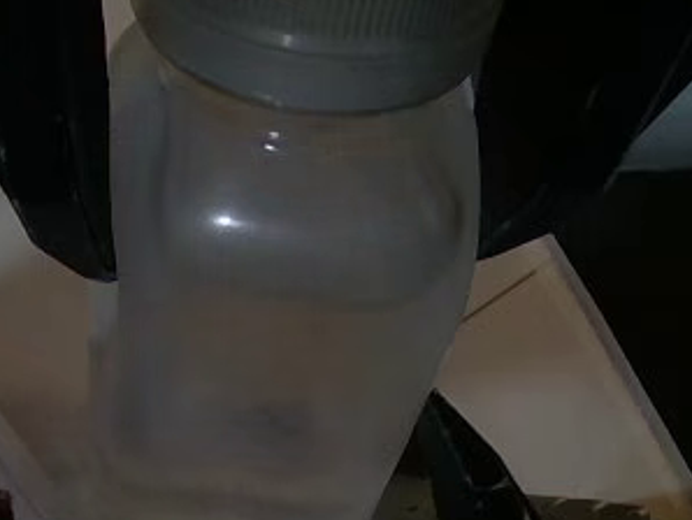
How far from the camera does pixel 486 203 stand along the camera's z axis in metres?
0.10

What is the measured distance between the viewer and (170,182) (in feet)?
0.29

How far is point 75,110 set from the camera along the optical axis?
0.08m

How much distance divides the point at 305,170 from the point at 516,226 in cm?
3.5

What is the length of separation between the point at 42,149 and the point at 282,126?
0.02 meters

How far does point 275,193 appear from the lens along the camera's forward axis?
3.15 inches

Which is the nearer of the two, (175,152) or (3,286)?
(175,152)

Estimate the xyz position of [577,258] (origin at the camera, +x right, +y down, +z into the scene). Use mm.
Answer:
(211, 2, 905)

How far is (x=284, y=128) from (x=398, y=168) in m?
0.01

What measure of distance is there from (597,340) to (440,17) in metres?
0.88

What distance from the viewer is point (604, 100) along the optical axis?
0.08 meters

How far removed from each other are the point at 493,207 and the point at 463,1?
0.03m

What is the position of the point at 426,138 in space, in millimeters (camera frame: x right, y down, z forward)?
(6, -10, 79)

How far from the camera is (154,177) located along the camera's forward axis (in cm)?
9.1

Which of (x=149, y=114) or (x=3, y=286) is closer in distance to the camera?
(x=149, y=114)

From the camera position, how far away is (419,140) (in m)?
0.08

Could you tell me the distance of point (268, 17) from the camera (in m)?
0.08

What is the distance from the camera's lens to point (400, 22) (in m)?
0.08

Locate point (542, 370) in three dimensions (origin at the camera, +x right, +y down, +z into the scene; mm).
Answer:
(187, 109, 922)

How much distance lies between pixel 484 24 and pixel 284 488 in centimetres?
9.5
